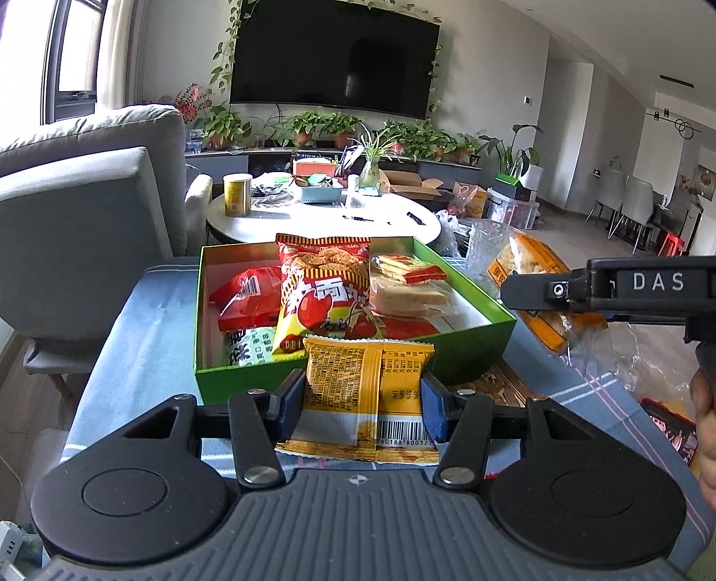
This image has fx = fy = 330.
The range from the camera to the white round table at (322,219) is 93 centimeters.
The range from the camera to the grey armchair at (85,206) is 36 centimeters.
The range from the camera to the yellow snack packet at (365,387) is 13 centimeters.
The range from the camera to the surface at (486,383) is 28 centimeters.
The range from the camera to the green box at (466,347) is 27 centimeters.
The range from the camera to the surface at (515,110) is 269 centimeters.
